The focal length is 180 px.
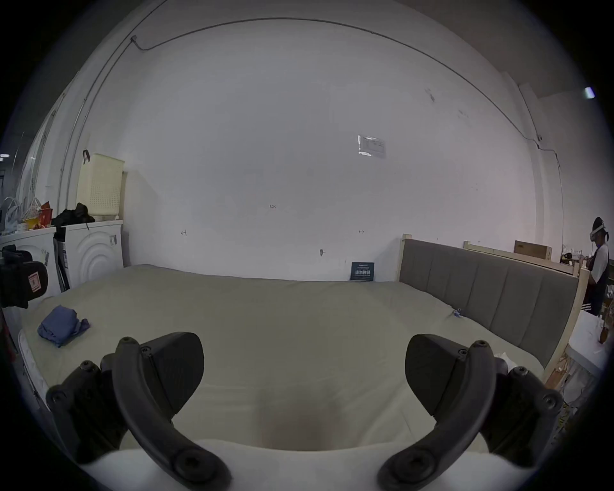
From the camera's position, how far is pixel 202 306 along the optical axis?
65.6 centimetres

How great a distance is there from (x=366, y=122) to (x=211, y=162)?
116.3 centimetres

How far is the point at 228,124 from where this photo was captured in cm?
102.7

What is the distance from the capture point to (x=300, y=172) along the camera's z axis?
1127 millimetres

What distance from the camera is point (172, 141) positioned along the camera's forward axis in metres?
0.989

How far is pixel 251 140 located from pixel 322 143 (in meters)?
0.485

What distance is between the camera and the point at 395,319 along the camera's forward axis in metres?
0.635

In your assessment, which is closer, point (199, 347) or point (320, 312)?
point (199, 347)

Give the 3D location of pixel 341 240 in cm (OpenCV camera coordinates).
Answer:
(23.2, -3.6, 120.8)

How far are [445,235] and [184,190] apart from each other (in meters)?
2.124

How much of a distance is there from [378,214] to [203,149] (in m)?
1.332

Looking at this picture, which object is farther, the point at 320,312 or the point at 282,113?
the point at 282,113

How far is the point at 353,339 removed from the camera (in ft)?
1.745

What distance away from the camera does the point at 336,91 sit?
41.80 inches

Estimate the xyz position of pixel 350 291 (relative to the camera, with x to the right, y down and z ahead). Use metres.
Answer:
(0.240, 0.253, 0.974)

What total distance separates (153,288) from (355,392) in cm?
98.9

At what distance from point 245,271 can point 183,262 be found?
48.4 cm

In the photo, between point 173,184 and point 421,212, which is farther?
point 421,212

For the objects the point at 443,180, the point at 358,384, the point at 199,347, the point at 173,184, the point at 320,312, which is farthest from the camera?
the point at 443,180

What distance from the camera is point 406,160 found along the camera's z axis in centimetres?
118.4

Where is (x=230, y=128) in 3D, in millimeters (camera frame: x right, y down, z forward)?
(-541, -823, 1035)

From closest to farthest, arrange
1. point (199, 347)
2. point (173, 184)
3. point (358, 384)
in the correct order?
point (199, 347), point (358, 384), point (173, 184)

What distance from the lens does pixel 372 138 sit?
113.9 centimetres
